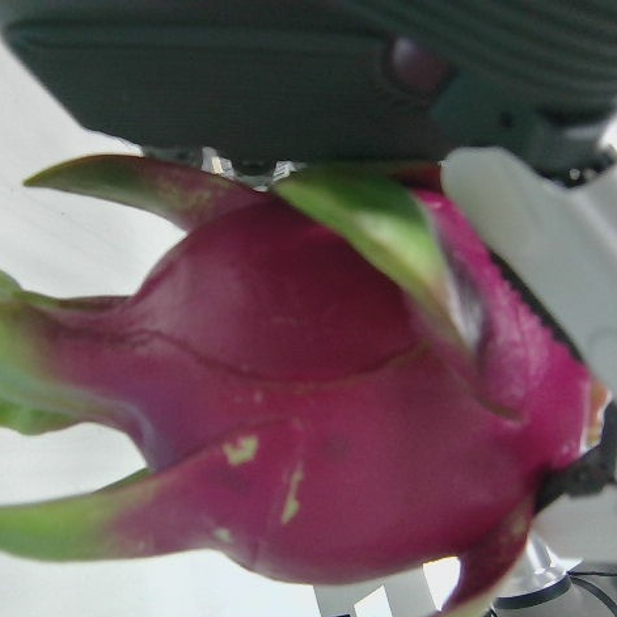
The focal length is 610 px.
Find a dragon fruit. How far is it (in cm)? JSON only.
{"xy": [347, 406], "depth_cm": 11.3}
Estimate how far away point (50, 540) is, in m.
0.131
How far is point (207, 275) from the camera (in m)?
0.119
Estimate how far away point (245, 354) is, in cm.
11.6
